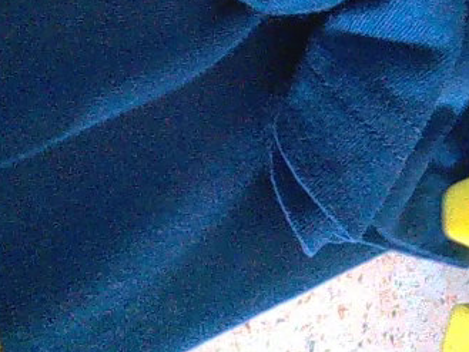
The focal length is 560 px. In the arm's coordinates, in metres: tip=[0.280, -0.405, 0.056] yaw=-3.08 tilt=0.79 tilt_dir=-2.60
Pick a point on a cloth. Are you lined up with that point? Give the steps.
Cloth: at (39, 114)
Where the gripper would land if lowered straight down: (114, 271)
Offset right in the image ~ -0.015 m
Offset up in the image ~ 0.035 m
Image right, in the arm's axes = (cos(yaw), sin(yaw)) = (cos(-3.08), sin(-3.08)) = (-0.998, -0.062)
Image up, in the arm's axes = (-sin(yaw), cos(yaw)) = (0.062, -0.998)
Move = offset right * image right + offset up * image up = -0.015 * (-0.998, -0.062) + 0.035 * (0.062, -0.998) = (0.017, -0.034) m
New position = tip + move = (0.280, -0.405) + (0.017, -0.034) = (0.297, -0.439) m
Distance to move = sqrt(0.017**2 + (-0.034)**2) = 0.038 m
Lined up (within 0.02 m)? 0.038 >= 0.02, so no
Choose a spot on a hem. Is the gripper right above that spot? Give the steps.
Hem: at (348, 144)
Where the gripper would land if lowered straight down: (114, 271)
Offset right in the image ~ 0.041 m
Offset up in the image ~ 0.027 m
Image right, in the arm's axes = (cos(yaw), sin(yaw)) = (cos(-3.08), sin(-3.08)) = (-0.998, -0.062)
Image up, in the arm's axes = (-sin(yaw), cos(yaw)) = (0.062, -0.998)
Move = offset right * image right + offset up * image up = 0.041 * (-0.998, -0.062) + 0.027 * (0.062, -0.998) = (-0.039, -0.029) m
New position = tip + move = (0.280, -0.405) + (-0.039, -0.029) = (0.241, -0.434) m
Distance to move = sqrt((-0.039)**2 + (-0.029)**2) = 0.049 m
Lined up (within 0.02 m)? 0.049 >= 0.02, so no
